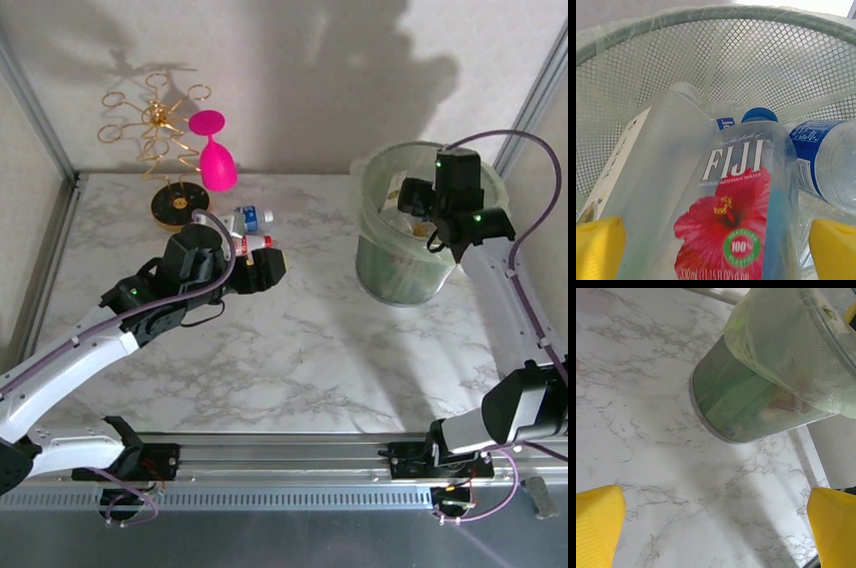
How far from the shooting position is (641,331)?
1.476ft

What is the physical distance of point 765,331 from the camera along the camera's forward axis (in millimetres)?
296

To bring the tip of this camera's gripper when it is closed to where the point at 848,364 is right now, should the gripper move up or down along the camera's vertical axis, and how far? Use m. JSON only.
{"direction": "up", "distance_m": 0.100}

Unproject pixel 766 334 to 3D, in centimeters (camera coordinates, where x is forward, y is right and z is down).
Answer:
(29.6, 6.6, -12.1)

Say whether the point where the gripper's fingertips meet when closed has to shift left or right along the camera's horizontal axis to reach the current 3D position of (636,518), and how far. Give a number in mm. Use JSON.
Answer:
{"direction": "left", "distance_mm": 115}

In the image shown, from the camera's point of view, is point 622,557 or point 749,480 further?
point 749,480

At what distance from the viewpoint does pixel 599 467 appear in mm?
324

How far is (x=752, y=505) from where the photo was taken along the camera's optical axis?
1.514ft

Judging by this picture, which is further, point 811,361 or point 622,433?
point 622,433

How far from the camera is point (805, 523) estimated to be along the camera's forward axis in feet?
1.762

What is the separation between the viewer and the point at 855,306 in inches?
10.35

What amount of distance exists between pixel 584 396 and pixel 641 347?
15.3cm

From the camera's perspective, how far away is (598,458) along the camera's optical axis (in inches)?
12.89

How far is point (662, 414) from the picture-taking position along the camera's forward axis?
41.4cm

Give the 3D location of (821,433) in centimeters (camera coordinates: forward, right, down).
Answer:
(71.7, 33.0, 1.7)

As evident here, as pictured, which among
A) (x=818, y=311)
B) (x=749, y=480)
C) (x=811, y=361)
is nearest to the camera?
(x=818, y=311)

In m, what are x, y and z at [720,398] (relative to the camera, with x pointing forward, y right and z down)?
(0.404, 0.009, -0.052)

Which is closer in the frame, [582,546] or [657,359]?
[582,546]

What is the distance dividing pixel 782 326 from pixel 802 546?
461 millimetres

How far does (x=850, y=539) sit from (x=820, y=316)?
237mm

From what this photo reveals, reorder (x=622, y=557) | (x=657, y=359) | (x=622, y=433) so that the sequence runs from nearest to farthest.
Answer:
(x=622, y=557)
(x=622, y=433)
(x=657, y=359)

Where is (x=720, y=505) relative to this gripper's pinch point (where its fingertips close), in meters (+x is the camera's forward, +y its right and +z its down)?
(0.325, 0.009, 0.113)

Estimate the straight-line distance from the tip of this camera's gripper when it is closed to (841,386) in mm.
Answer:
246

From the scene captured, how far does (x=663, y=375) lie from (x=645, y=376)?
0.120ft

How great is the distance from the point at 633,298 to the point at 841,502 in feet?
1.749

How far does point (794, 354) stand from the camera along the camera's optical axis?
0.903 feet

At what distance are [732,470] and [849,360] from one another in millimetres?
290
